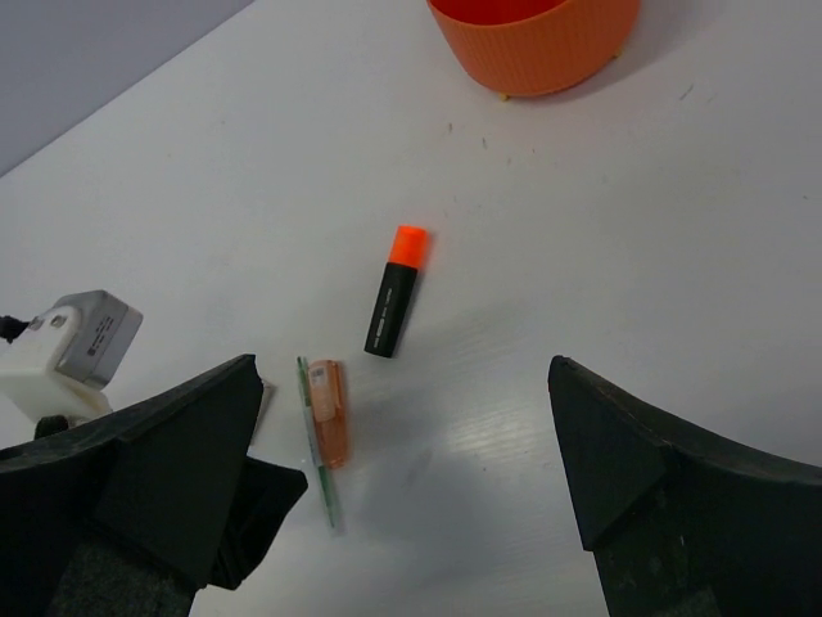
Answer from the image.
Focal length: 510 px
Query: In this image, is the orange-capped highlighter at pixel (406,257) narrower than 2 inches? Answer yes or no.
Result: yes
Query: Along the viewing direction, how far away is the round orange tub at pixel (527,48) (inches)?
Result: 13.0 inches
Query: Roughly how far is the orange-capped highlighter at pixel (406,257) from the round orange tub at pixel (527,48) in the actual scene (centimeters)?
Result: 16.8 centimeters
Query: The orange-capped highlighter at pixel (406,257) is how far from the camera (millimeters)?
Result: 392 millimeters
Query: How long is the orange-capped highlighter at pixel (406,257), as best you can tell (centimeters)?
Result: 10.3 centimeters
